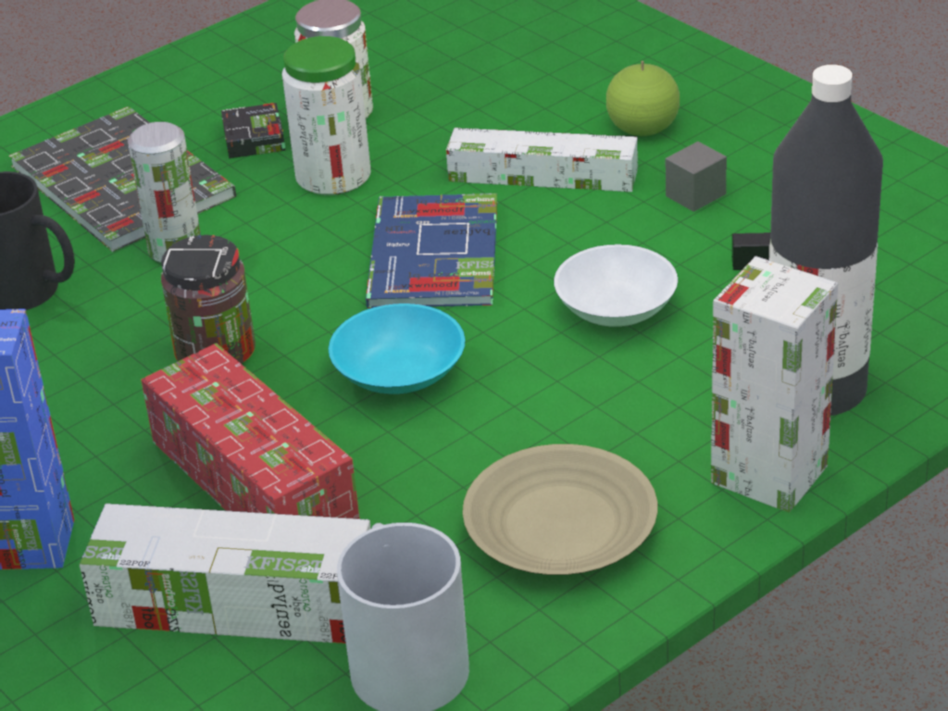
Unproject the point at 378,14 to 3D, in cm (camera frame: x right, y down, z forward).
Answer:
(-11.0, -39.3, 242.6)

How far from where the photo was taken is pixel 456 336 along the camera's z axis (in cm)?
188.7

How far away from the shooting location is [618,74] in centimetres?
216.2

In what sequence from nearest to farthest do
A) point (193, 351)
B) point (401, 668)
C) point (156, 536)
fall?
point (401, 668)
point (156, 536)
point (193, 351)

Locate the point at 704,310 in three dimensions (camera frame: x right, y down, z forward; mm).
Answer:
(212, -41, 1939)

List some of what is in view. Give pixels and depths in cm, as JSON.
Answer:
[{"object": "bowl", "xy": [396, 347], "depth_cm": 191.5}, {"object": "book", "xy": [106, 178], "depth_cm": 215.4}]

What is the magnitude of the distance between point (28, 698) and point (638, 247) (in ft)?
2.341

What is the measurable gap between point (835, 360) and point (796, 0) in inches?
82.35

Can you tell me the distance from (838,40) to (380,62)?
58.96 inches

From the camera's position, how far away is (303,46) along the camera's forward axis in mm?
2078

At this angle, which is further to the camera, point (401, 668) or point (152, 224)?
point (152, 224)

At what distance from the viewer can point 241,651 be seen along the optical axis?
5.336 ft

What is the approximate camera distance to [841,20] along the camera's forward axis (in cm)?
368.0

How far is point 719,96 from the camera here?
223.8 centimetres

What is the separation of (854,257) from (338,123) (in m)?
0.591

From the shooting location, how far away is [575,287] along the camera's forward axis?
6.426 ft

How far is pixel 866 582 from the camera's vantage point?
2.576 meters

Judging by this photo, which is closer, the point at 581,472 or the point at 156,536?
the point at 156,536
